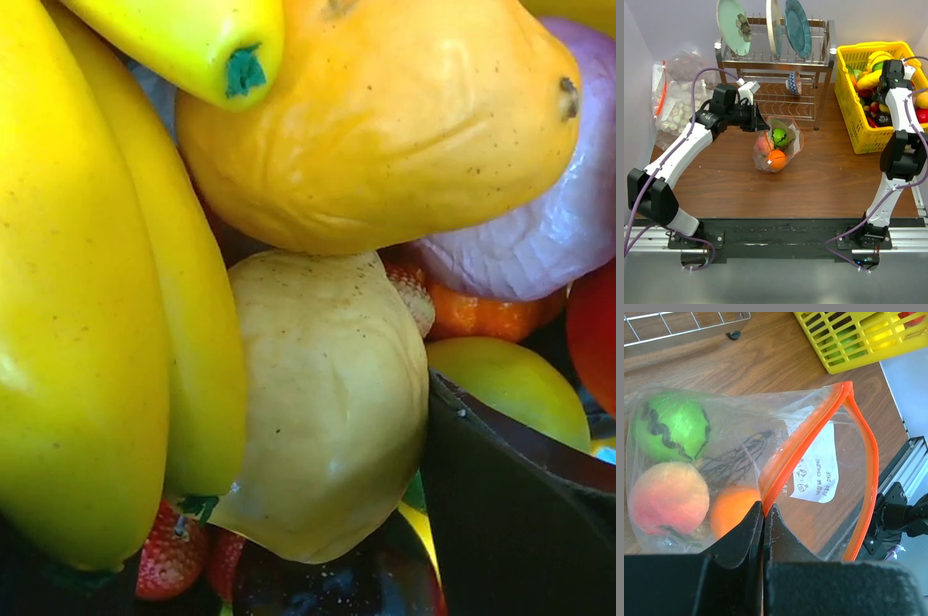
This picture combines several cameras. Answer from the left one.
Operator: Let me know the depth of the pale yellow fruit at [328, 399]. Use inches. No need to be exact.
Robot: 4 in from the camera.
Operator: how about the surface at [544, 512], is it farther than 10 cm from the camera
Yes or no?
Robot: no
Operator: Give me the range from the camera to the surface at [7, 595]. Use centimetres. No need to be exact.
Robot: 7 cm or so.
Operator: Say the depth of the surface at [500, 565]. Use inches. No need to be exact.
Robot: That's 3 in.
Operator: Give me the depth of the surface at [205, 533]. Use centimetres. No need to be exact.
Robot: Estimated at 18 cm.
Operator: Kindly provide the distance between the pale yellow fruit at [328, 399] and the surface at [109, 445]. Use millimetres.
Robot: About 48 mm, straight-line.
